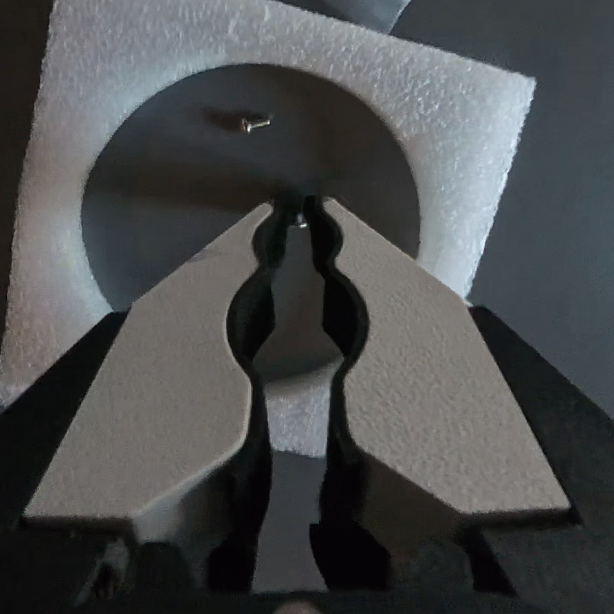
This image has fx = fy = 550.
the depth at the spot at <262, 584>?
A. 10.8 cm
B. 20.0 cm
B
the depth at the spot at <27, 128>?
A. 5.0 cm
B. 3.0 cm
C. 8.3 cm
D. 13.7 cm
D
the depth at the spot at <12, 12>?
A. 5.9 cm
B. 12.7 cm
B
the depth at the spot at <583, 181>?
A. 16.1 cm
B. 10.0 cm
A
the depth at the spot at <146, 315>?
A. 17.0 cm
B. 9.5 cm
B
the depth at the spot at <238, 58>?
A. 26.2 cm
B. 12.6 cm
B
